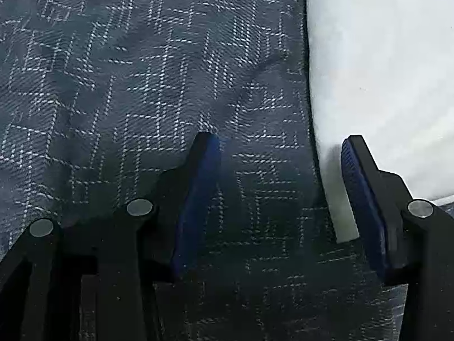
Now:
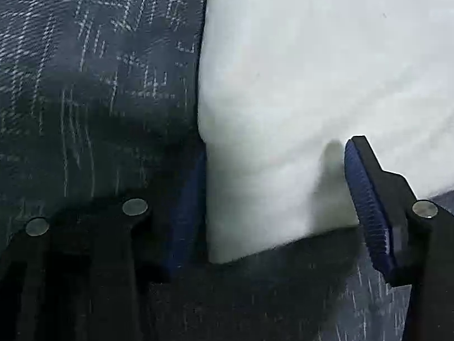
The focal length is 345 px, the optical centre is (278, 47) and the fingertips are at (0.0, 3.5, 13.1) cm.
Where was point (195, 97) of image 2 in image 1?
[309, 107]
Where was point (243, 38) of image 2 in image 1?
[343, 59]
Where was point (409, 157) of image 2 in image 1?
out of view
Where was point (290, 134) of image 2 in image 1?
[393, 130]
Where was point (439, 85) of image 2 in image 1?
out of view
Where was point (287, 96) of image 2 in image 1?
[385, 100]
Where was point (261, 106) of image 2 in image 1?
[367, 110]
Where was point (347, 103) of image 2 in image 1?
[433, 101]
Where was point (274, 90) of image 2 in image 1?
[374, 97]
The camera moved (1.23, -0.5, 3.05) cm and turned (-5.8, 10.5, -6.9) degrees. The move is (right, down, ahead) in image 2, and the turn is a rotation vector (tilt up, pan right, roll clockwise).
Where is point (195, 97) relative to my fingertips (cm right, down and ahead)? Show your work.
Match in image 1: (309, 107)
Lens distortion: small
Corrected for the turn = (309, 107) rotated by (5.8, -10.5, 6.9) degrees = (240, 71)
Parallax in x = 240 − 195 = 45 px
Pixels from centre = 240 − 278 = -38 px
Depth = (focal length × move right − pixels from centre × move ahead) / parallax = (345 × 1.23 − (-38) × 3.05) / 45 = (424.35 − (-115.9)) / 45 = 540.25 / 45 = 12.0 cm
Right of the camera = (x − centre x) × depth / focal length = (195 − 278) × 12.0 / 345 = -2.9 cm
Down from the camera = (y − centre y) × depth / focal length = (97 − 47) × 12.0 / 345 = 1.7 cm
Offset = (right, down, depth) − fingertips = (-2.9, 1.7, 12.0) − (0.0, 3.5, 13.1) = (-2.9, -1.8, -1.1) cm
If I closed now, would that point be between the fingertips? no
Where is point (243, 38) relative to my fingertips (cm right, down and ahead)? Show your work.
Match in image 1: (343, 59)
Lens distortion: small
Corrected for the turn = (343, 59) rotated by (5.8, -10.5, 6.9) degrees = (279, 28)
Parallax in x = 279 − 243 = 36 px
Pixels from centre = 279 − 278 = 1 px
Depth = (focal length × move right − pixels from centre × move ahead) / parallax = (345 × 1.23 − 1 × 3.05) / 36 = (424.35 − 3.05) / 36 = 421.3 / 36 = 11.7 cm
Right of the camera = (x − centre x) × depth / focal length = (243 − 278) × 11.7 / 345 = -1.2 cm
Down from the camera = (y − centre y) × depth / focal length = (38 − 47) × 11.7 / 345 = -0.3 cm
Offset = (right, down, depth) − fingertips = (-1.2, -0.3, 11.7) − (0.0, 3.5, 13.1) = (-1.2, -3.8, -1.4) cm
If I closed now, would that point be between the fingertips? no
